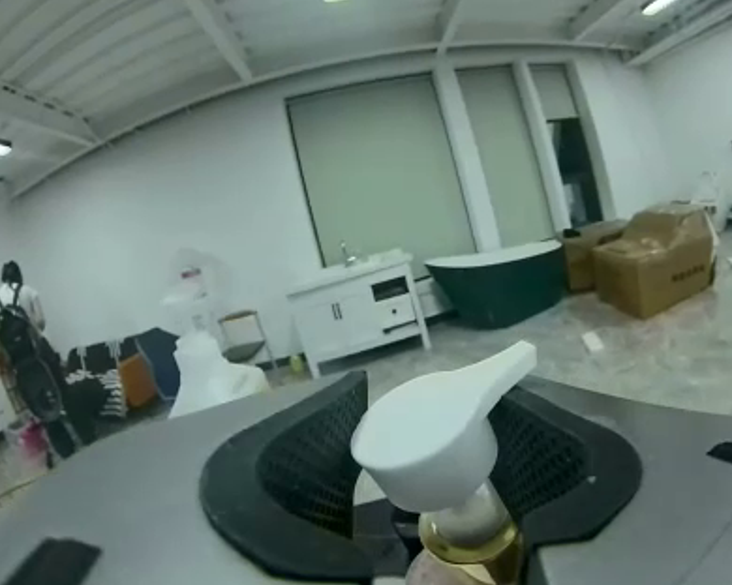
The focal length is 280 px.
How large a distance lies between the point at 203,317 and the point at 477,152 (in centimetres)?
307.2

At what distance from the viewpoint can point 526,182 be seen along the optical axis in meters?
2.678

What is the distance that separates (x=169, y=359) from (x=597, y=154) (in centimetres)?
463.4

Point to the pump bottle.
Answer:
(443,435)

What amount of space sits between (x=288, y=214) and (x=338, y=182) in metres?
0.573

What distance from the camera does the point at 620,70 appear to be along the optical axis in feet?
7.110

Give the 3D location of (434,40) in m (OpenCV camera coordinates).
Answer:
(0.596, -2.458, 2.056)

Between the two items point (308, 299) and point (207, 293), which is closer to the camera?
point (308, 299)

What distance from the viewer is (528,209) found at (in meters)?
2.737

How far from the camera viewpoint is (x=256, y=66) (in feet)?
6.825

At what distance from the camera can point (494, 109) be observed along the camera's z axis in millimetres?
2501

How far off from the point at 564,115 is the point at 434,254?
2451 mm

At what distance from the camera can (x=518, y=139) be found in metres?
2.577

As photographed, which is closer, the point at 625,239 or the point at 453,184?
the point at 625,239

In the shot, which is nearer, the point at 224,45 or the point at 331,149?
the point at 224,45

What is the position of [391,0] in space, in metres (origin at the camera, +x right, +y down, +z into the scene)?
(0.109, -2.367, 1.592)

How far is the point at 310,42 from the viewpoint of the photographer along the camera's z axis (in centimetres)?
200.0

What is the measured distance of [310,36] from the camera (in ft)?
6.305
